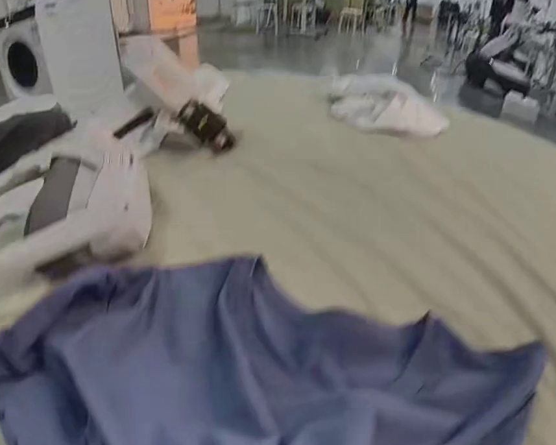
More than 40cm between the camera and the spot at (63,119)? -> Yes
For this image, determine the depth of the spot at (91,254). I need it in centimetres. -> About 31.5cm
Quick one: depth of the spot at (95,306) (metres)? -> About 0.263m
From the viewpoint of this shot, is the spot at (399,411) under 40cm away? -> Yes
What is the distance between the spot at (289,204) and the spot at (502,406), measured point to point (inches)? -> About 11.7in
